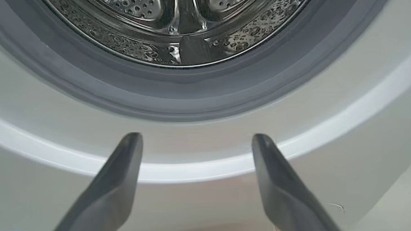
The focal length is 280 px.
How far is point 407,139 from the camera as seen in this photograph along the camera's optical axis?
1.030 feet

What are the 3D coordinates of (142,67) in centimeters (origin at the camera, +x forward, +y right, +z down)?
(26.8, -6.1, -4.6)

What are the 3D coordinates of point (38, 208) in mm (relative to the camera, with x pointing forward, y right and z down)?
(309, -190, 107)

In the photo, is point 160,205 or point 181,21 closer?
point 160,205

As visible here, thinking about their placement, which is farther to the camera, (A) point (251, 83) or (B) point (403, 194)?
(B) point (403, 194)

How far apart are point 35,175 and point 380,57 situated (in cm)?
34.8

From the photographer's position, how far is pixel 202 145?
0.974 feet

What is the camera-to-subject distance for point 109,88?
24.1 centimetres

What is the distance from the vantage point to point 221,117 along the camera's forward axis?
276 millimetres

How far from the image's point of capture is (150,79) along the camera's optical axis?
26.4 centimetres

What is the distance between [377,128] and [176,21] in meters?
0.418

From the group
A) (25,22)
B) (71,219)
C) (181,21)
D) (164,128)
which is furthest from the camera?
(181,21)

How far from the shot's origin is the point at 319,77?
0.258 meters

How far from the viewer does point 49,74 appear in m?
0.221

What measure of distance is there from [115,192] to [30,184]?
0.855 feet

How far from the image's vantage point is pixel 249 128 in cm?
29.0

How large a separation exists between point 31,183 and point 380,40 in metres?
0.361

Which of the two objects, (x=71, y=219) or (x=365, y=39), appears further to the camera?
(x=365, y=39)

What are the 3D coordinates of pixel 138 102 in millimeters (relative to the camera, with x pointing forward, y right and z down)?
(252, -61, -11)

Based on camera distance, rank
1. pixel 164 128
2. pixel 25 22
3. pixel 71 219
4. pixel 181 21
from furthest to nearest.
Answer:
pixel 181 21, pixel 164 128, pixel 25 22, pixel 71 219

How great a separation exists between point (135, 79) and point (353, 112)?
221 mm

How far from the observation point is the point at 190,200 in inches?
13.01

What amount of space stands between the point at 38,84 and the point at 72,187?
0.119 metres
